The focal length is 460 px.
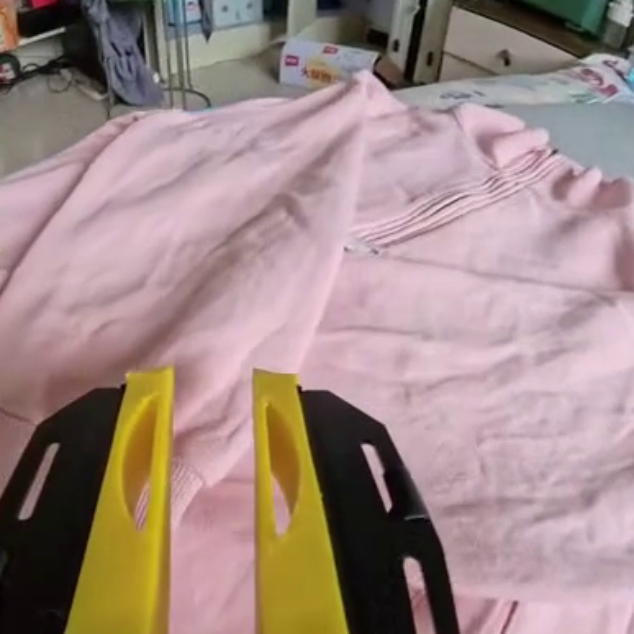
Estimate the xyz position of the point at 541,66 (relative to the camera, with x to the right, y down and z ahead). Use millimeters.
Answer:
(857, -924, 1522)

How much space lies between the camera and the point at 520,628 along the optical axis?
0.190 meters

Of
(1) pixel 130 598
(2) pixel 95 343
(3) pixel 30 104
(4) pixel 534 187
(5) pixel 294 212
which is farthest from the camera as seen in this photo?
(3) pixel 30 104

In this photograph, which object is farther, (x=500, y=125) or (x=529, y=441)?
(x=500, y=125)

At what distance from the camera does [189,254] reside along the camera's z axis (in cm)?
34.5

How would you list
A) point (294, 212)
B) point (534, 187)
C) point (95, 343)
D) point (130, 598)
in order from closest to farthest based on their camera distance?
point (130, 598)
point (95, 343)
point (294, 212)
point (534, 187)

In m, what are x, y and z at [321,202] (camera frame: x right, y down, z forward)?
(0.007, -0.106, 0.427)

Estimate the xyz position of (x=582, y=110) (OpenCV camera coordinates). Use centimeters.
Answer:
(59.6, -45.7, 90.8)

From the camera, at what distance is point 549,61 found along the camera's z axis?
1493 mm

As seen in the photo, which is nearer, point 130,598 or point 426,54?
point 130,598

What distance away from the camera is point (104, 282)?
306 millimetres

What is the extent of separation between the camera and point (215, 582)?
0.198 meters

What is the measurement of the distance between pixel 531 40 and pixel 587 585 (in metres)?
1.880

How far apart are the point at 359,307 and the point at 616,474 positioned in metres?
0.213

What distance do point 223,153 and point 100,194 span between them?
147 millimetres

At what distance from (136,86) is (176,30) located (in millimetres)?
328

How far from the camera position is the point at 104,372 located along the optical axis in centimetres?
25.7

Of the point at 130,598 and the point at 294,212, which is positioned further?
the point at 294,212

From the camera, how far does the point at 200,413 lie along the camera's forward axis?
0.250 m

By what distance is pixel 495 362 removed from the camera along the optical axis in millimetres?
326

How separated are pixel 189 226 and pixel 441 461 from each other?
263mm

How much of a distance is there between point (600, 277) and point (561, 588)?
0.330m

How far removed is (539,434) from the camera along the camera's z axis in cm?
28.8
